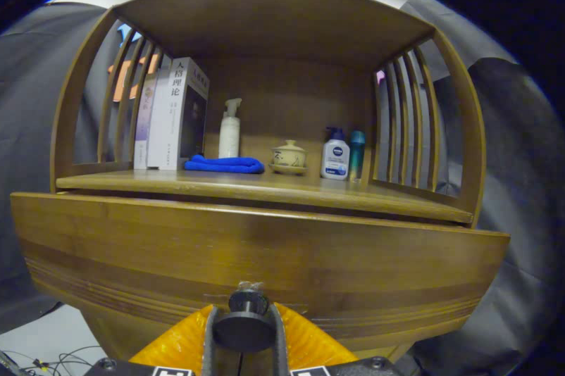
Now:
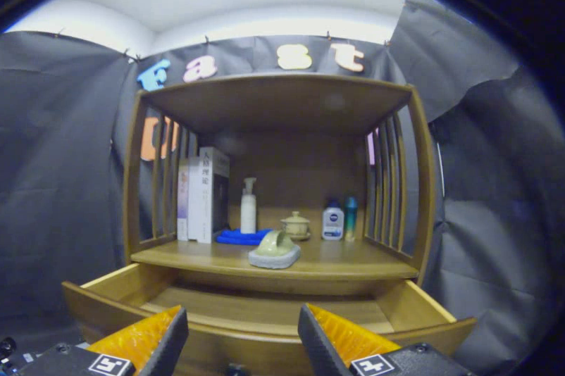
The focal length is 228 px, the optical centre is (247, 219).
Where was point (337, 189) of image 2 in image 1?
[340, 124]
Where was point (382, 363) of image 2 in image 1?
on the gripper
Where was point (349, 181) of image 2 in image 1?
[355, 116]
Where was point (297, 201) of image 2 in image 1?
[290, 135]
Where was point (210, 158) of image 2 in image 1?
[184, 68]
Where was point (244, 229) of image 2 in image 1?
[222, 156]
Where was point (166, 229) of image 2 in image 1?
[119, 154]
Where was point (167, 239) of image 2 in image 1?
[118, 167]
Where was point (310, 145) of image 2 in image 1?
[309, 72]
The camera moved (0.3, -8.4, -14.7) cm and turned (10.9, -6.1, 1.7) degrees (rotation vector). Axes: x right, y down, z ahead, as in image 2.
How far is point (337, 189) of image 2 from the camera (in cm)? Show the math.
Same point in image 1: (340, 124)
Lens distortion: too large to triangulate
Estimated depth ≈ 63.6 cm
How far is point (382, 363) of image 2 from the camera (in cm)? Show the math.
Same point in image 1: it moves with the camera, so can't triangulate
Estimated depth ≈ 5.8 cm
